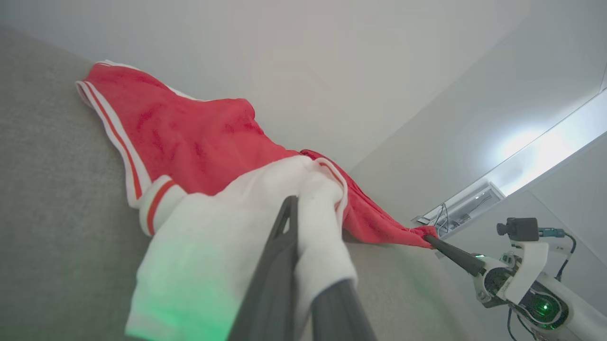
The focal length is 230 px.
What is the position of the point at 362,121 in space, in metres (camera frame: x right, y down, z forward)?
(0.162, -0.115, 0.646)

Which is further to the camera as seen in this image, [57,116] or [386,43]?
[386,43]

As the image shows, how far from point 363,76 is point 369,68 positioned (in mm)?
19

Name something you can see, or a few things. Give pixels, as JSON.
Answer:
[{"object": "bright window strip", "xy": [546, 146]}]

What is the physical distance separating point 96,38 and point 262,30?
0.263m

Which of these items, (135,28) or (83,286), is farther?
(135,28)

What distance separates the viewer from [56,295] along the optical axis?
3.98 inches

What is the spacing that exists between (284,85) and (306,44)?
3.63 inches

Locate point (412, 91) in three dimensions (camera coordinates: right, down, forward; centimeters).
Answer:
(29.3, -19.1, 62.4)

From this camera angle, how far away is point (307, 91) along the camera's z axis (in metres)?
0.531

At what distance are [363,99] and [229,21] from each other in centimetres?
35.5

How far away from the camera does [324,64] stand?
0.496 metres

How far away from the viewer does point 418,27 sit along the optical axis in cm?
49.4

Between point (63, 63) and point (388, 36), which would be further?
point (388, 36)

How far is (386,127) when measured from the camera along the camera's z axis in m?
0.690

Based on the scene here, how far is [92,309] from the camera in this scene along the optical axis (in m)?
0.107

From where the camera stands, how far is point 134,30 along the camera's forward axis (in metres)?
0.358

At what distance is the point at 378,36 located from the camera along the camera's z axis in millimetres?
484
